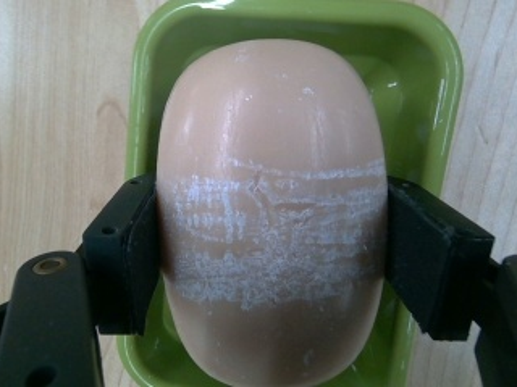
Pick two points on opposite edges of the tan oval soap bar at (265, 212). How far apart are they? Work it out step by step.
Real size ≈ 4.9 cm
Endpoints: (160, 212), (385, 212)
Size in pixels = 385 - 160 = 225 px
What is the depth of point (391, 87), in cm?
10.8
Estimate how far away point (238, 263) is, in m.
0.07
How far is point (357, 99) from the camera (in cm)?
7.2
